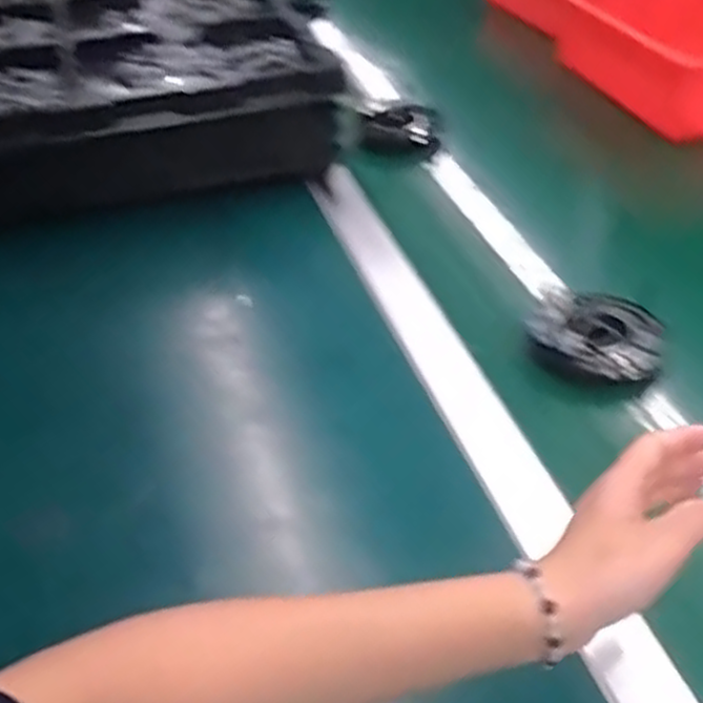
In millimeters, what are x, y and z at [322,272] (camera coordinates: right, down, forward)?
(-25, -66, 717)

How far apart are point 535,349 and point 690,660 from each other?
0.796ft

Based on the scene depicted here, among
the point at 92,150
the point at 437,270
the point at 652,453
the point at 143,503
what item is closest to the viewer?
the point at 652,453

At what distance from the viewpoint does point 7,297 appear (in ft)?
2.383

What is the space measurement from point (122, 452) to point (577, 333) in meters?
0.346

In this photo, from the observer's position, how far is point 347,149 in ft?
2.951

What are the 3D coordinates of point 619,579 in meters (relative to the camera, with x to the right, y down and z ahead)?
(0.112, 0.095, 0.337)

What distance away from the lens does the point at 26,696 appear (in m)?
0.298

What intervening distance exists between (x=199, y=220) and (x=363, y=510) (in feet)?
1.134

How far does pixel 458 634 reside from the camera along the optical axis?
337 millimetres

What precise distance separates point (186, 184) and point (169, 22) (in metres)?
0.243

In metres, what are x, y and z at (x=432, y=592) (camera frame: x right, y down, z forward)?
(0.035, 0.103, 0.344)

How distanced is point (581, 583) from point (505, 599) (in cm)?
3.2

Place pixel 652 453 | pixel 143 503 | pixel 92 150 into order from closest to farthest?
pixel 652 453 → pixel 143 503 → pixel 92 150

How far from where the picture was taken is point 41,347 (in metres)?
0.696

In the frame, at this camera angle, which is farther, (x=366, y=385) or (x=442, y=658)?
(x=366, y=385)

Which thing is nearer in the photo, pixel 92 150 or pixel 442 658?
pixel 442 658

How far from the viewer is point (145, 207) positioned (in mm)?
821

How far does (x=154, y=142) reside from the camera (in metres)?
0.787

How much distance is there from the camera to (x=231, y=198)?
0.814 m

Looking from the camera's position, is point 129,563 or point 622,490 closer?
point 622,490

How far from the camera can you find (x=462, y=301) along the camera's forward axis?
917 mm

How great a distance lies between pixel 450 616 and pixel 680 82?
0.740 metres
